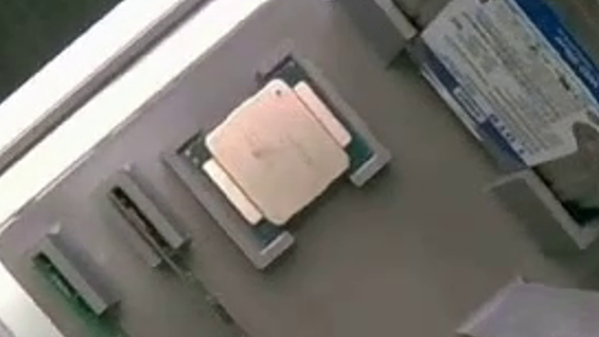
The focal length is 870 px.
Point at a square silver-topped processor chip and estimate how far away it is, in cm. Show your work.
Pixel: (278, 150)
Endpoints: (232, 110), (310, 203)
Apparent size = √((310 - 232)² + (203 - 110)²) = 121 px
Physical size ≈ 4.4 cm
Distance from the camera = focal length · physical size / apparent size = 870 · 4.4 / 121 = 31.6 cm
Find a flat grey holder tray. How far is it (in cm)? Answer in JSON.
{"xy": [441, 289], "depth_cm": 33.4}
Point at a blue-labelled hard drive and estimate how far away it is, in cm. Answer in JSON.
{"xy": [529, 71], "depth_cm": 24.8}
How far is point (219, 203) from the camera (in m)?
0.320
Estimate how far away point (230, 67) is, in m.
0.331
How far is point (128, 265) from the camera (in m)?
0.331
